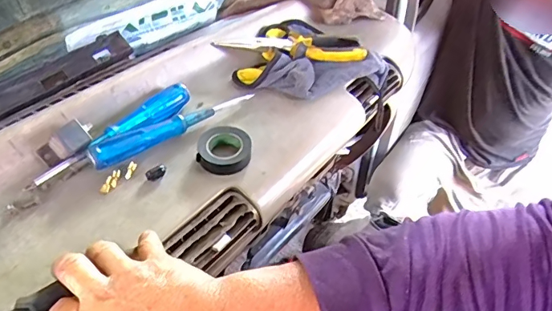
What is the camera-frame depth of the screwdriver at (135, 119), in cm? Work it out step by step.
Opposite edges: (33, 180), (189, 91)
True span across the line of sight ≈ 19.3 cm
Span in pixels = √((189 - 33)² + (180 - 91)²) = 180 px
Focal length ≈ 450 px
Distance from the camera = focal length · true span / span in pixels = 450 · 19.3 / 180 = 48.2 cm
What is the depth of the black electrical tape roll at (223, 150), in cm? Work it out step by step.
Opposite edges: (196, 150), (251, 150)
True span across the line of sight ≈ 5.8 cm
Span in pixels = 251 - 196 = 55 px
Distance from the camera = focal length · true span / span in pixels = 450 · 5.8 / 55 = 47.5 cm
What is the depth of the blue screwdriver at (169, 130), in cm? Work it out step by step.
Opposite edges: (92, 162), (253, 93)
True span across the line of sight ≈ 18.9 cm
Span in pixels = √((253 - 92)² + (162 - 93)²) = 175 px
Distance from the camera = focal length · true span / span in pixels = 450 · 18.9 / 175 = 48.6 cm
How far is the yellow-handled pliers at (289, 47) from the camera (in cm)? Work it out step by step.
Opposite edges: (216, 41), (358, 61)
True span across the line of sight ≈ 19.3 cm
Span in pixels = √((358 - 216)² + (61 - 41)²) = 143 px
Distance from the camera = focal length · true span / span in pixels = 450 · 19.3 / 143 = 60.7 cm
